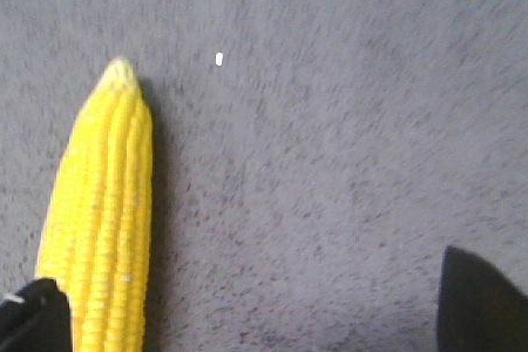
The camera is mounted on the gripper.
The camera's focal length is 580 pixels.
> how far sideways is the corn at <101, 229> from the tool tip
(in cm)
6.8 cm to the left, roughly.
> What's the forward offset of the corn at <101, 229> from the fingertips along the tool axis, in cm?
Roughly 12.9 cm ahead of the tips.
